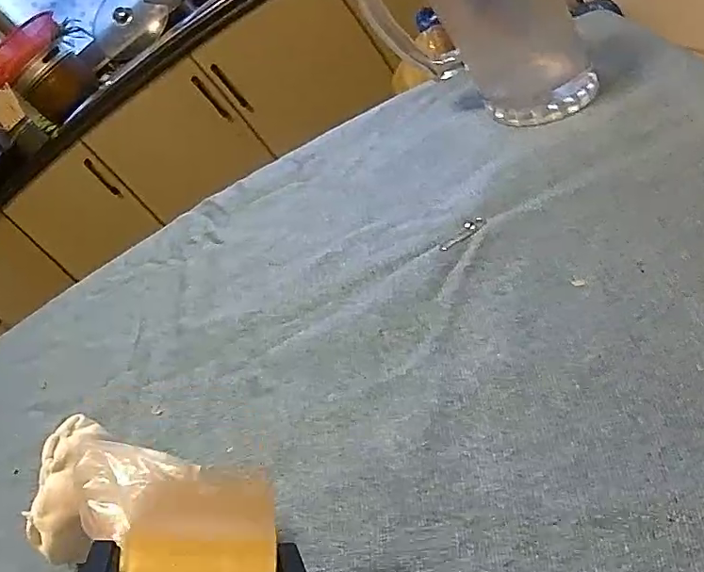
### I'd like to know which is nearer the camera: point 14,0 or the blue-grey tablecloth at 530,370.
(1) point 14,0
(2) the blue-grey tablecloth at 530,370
(2)

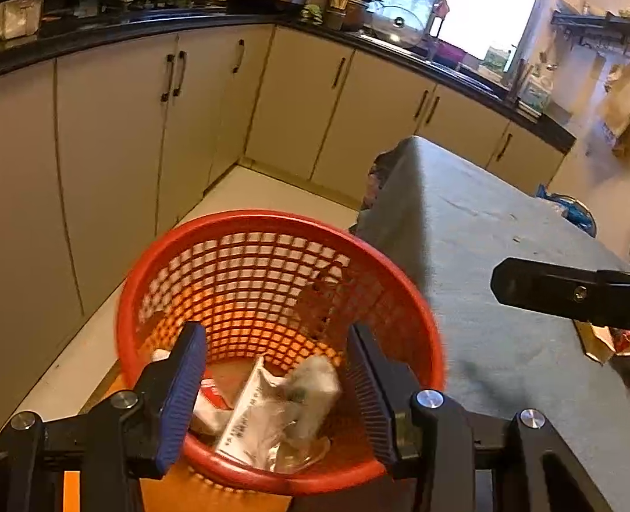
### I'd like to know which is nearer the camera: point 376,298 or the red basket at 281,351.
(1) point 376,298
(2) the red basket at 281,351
(1)

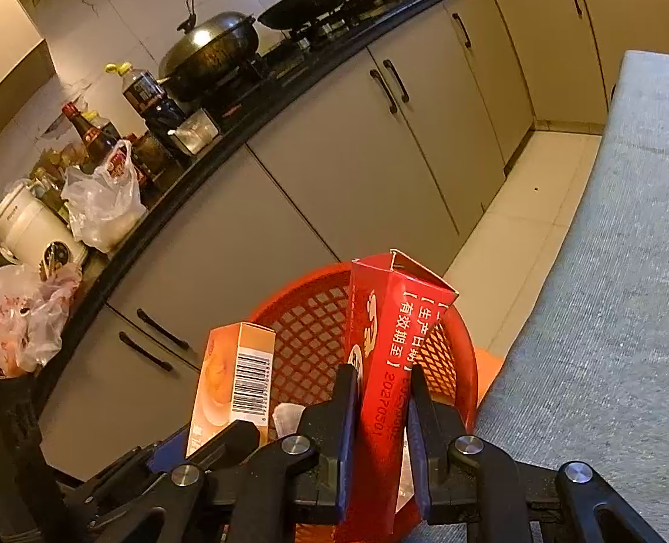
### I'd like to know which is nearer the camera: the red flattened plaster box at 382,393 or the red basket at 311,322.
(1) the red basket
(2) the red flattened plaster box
(2)

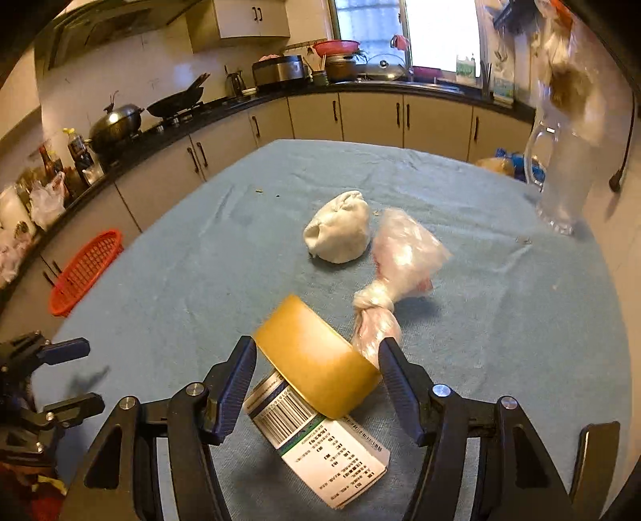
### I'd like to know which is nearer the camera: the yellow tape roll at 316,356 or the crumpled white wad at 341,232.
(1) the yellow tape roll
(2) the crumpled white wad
(1)

